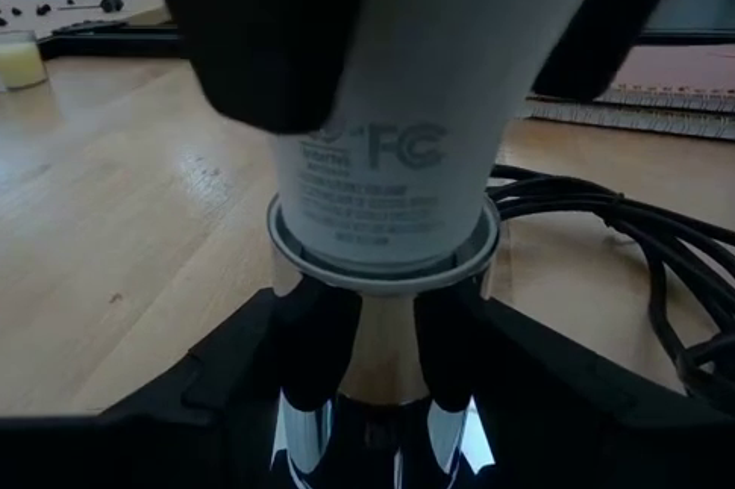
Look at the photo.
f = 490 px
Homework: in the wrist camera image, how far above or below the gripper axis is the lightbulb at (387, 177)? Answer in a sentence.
In the tool frame, the up-or-down offset from the tool line to the lightbulb at (387, 177) is 1.6 inches up.
